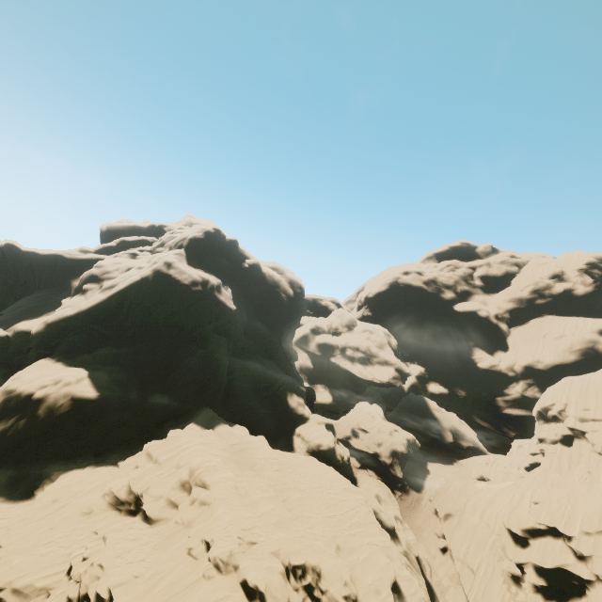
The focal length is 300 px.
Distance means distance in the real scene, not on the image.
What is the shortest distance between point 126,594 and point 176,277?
118 ft

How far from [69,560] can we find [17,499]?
9504 millimetres

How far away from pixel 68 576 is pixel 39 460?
1377 centimetres

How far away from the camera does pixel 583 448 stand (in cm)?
4534

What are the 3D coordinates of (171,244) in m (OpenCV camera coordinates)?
(-23.67, -10.42, 55.09)

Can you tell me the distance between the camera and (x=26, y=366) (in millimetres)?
35625

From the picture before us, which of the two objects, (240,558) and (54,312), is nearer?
(240,558)

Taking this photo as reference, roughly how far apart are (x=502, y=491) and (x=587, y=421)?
16.8m

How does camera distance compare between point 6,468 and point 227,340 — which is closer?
point 6,468

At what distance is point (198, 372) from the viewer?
135ft

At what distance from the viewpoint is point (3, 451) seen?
26.4 meters

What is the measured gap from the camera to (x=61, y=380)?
1199 inches

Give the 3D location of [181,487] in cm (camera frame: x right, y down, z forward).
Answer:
(-938, 1460, 2353)

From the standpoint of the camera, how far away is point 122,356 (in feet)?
127

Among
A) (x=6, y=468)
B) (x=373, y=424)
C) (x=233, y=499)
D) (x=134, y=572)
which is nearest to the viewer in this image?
(x=134, y=572)

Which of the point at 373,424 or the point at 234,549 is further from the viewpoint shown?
the point at 373,424

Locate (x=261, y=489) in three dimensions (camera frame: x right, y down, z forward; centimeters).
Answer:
(-337, 1630, 2602)

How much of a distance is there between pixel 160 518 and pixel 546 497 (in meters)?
45.0

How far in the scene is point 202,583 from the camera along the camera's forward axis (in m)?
16.3

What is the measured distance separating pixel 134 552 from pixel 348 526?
1740cm

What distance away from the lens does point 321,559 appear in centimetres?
2175

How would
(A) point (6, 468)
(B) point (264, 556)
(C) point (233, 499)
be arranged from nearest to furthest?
(B) point (264, 556) < (C) point (233, 499) < (A) point (6, 468)

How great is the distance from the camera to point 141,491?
23.0 m
